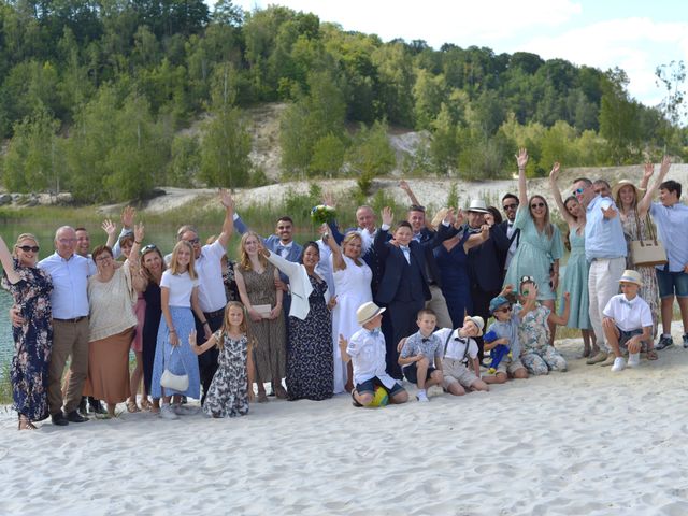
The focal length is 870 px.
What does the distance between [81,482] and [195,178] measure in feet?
189

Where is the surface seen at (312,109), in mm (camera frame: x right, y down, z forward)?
(-2289, -10747, 62656)

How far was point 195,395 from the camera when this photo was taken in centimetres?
867

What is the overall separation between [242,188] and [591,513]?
48.1 meters

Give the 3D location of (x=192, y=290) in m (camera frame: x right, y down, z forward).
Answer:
(-1.53, 0.33, 8.80)

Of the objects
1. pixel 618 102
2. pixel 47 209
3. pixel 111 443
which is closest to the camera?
pixel 111 443

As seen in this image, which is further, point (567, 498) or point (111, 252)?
point (111, 252)

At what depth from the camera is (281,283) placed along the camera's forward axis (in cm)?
916

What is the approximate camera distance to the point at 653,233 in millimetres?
9523

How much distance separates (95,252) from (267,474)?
3.49 m

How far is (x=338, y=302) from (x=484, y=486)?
3.94 m

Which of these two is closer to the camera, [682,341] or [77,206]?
[682,341]

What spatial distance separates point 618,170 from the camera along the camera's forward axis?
43781 millimetres

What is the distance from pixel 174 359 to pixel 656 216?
5489mm

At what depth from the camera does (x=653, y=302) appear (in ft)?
30.8

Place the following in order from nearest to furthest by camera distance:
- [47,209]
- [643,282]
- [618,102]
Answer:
[643,282], [618,102], [47,209]

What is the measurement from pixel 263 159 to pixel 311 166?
2389 cm

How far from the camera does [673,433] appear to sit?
6664mm

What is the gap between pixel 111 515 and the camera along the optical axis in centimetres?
555

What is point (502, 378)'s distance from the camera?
9.14 m

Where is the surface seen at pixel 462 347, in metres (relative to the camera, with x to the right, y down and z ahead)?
(1.21, 0.91, 8.83)

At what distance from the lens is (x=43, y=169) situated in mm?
60344
